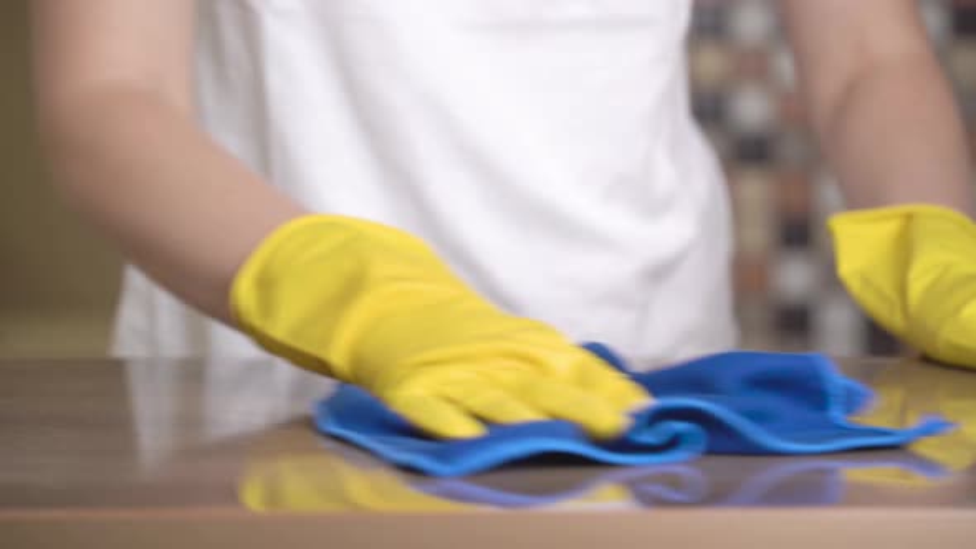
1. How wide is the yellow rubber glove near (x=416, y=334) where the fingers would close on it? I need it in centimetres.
9.3 cm.
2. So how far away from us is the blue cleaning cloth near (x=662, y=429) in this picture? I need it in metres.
1.110 m.
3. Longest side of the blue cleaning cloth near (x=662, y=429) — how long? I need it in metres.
0.358 m.
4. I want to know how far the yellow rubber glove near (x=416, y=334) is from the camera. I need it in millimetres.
1232 mm.
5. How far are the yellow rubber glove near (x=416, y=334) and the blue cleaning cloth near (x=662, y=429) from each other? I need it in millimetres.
192 mm.
